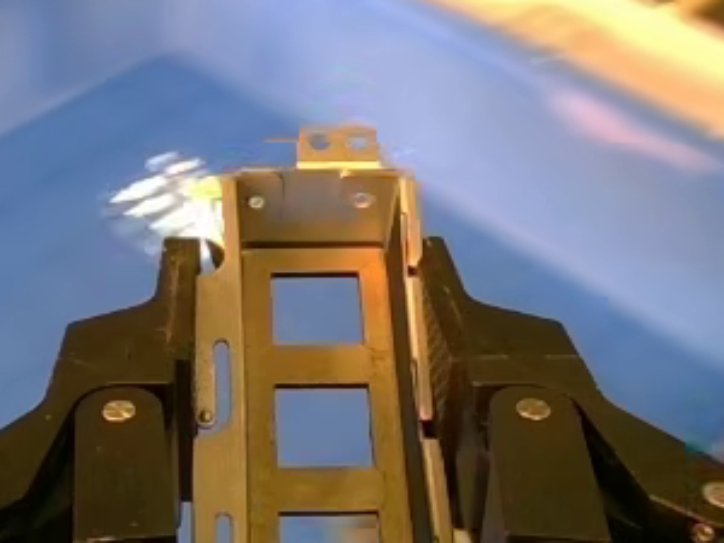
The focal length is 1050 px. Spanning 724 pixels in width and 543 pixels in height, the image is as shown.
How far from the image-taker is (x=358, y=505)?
0.139 meters

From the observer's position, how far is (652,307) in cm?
37.6

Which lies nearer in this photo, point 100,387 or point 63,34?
point 100,387

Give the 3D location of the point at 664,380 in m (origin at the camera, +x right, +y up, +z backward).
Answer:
(0.098, -0.036, -0.358)

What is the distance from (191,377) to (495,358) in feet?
0.125

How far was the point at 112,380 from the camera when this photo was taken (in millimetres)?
123

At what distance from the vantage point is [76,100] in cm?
42.8

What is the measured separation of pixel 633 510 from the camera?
0.115 metres

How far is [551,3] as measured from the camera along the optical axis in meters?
0.539

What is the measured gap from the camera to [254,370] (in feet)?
0.496

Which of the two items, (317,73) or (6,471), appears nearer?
(6,471)

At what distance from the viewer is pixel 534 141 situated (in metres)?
0.379

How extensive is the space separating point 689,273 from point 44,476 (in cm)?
29.3

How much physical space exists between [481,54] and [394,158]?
0.199ft

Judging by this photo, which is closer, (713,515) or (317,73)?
(713,515)

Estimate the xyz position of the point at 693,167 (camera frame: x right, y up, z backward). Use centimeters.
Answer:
(10.4, 3.3, -34.8)

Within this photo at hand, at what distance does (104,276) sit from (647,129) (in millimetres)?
190
